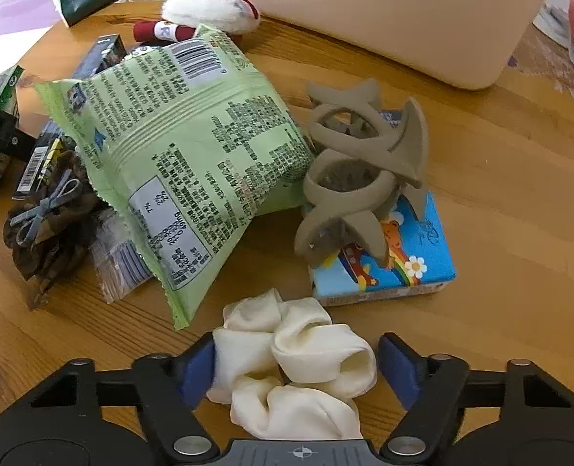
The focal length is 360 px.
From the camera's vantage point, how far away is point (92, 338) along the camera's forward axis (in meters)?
0.165

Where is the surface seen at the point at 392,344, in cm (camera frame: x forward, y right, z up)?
(11.3, 3.5, -3.7)

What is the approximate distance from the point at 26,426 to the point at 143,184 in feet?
0.290

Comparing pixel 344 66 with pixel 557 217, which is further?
pixel 344 66

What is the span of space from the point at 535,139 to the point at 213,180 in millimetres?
218

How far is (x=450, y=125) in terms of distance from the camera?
0.210 metres

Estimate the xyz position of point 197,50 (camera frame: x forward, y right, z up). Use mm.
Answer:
(136, -38, 77)

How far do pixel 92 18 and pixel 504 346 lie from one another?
483 millimetres

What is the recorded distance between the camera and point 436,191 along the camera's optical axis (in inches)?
7.49

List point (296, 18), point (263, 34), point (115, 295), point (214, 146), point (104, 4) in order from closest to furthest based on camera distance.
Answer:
point (214, 146), point (115, 295), point (296, 18), point (263, 34), point (104, 4)

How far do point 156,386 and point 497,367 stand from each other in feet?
0.506

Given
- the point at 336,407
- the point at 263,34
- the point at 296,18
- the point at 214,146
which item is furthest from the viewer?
the point at 263,34

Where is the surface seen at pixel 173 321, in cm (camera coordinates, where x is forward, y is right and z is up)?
(16.6, -5.6, -4.2)

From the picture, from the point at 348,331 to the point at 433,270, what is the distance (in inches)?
2.13

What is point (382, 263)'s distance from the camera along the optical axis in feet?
0.440

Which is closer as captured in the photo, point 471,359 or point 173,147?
point 173,147

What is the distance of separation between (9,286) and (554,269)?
0.332 meters

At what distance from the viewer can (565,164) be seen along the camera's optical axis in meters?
0.194

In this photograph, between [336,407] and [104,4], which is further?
[104,4]

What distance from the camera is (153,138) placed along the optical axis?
12.2 cm

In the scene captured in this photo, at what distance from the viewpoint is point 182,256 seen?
0.124 meters

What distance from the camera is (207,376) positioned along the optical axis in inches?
4.40

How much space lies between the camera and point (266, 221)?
18.7 centimetres
